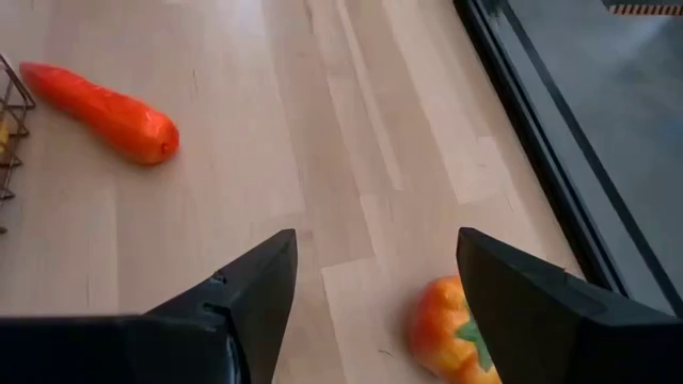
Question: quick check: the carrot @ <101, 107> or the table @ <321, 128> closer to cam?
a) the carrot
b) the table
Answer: a

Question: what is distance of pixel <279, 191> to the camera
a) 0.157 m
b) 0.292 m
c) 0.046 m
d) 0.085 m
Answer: b

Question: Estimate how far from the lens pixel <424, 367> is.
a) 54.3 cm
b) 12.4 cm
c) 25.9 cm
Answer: c

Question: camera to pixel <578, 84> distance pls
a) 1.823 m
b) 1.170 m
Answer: a

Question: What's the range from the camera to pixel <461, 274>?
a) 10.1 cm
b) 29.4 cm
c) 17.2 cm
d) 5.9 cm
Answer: a

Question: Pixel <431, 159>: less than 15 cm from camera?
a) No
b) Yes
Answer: a

